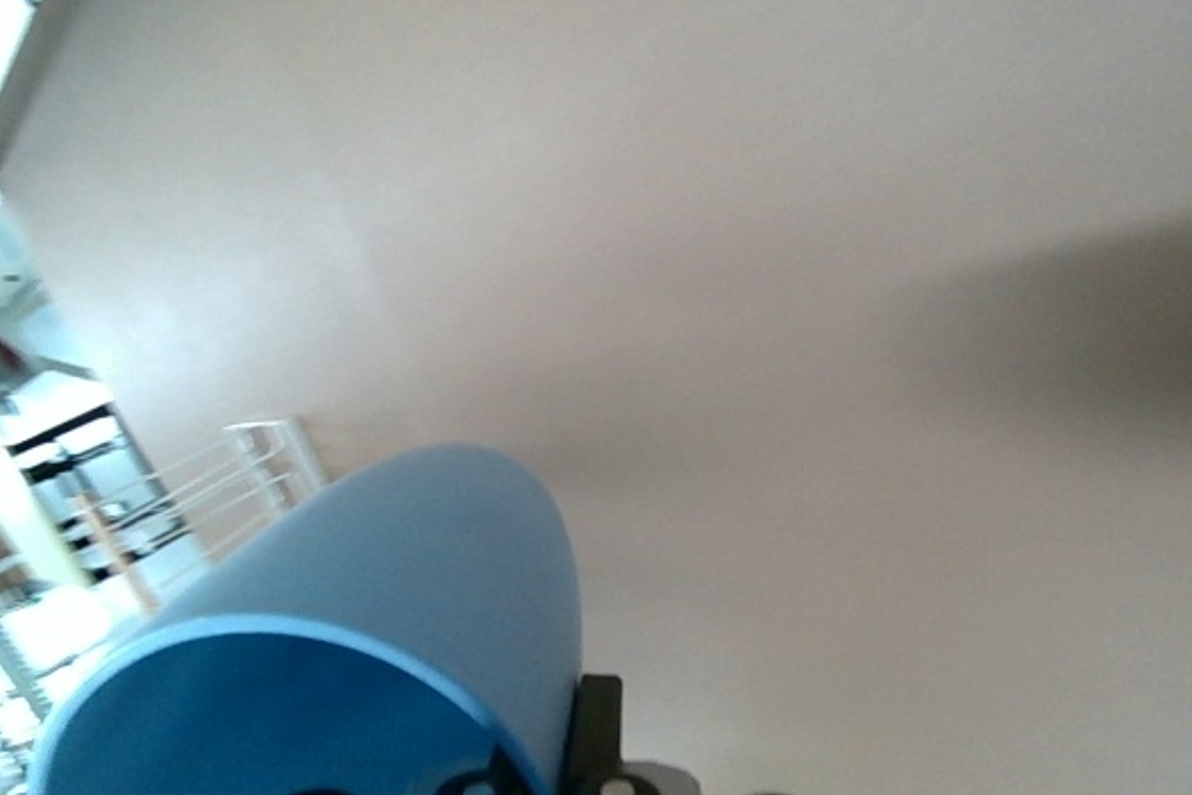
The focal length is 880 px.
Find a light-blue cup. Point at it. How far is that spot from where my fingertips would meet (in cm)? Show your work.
Where the fingertips would meet: pixel (574, 727), depth ≈ 16.4 cm
Light-blue cup: pixel (387, 641), depth ≈ 10.9 cm
Forward = object depth - fingertip depth = 10.9 - 16.4 = -5.5 cm
Right of the fingertips ≈ -2.0 cm
Down from the fingertips ≈ -3.1 cm
Straight-line distance = √(forward² + right² + down²) = √((-5.5)² + (-2.0)² + (-3.1)²) = 6.6 cm
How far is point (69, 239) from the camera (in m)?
1.006
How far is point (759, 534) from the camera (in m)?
0.486
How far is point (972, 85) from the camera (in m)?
0.308
